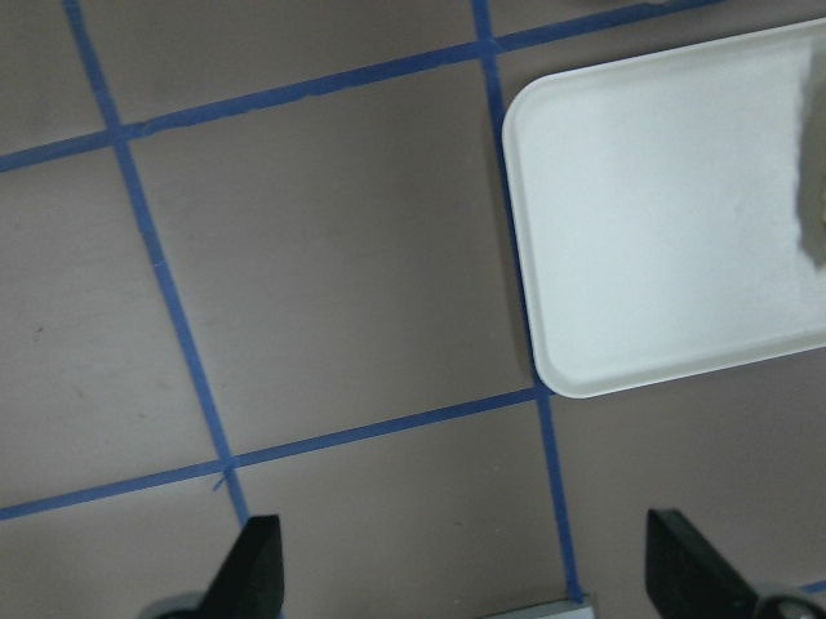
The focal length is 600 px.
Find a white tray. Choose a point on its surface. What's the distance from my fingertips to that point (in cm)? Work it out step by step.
Where the fingertips would meet: at (459, 525), depth: about 16.0 cm
White tray: at (666, 173), depth: about 40.3 cm
Ahead = object depth - fingertip depth = 40.3 - 16.0 = 24.3 cm
Right of the fingertips: about 15.7 cm
Down from the fingertips: about -14.9 cm
Straight-line distance = sqrt(ahead^2 + right^2 + down^2) = sqrt(24.3^2 + 15.7^2 + (-14.9)^2) = 32.5 cm
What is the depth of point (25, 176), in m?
0.38
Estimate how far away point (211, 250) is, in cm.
40.3
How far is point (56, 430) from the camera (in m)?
0.43
